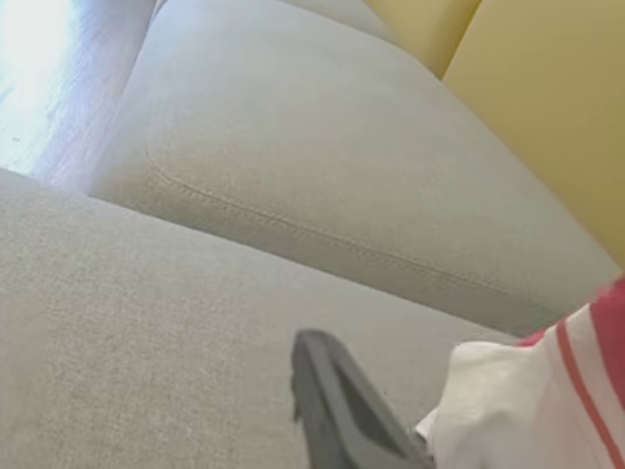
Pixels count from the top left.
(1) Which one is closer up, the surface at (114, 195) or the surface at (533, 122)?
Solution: The surface at (114, 195).
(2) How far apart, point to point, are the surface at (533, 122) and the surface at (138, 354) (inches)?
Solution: They're about 42.4 in apart.
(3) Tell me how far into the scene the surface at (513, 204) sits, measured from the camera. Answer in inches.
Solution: Somewhere near 34.6 in.
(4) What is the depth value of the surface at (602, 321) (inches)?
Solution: Depth: 11.3 in.
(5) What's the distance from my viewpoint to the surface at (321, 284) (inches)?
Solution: Depth: 18.6 in.
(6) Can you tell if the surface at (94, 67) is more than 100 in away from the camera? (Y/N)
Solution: N
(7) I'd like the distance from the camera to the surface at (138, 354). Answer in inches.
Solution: I'd say 12.8 in.
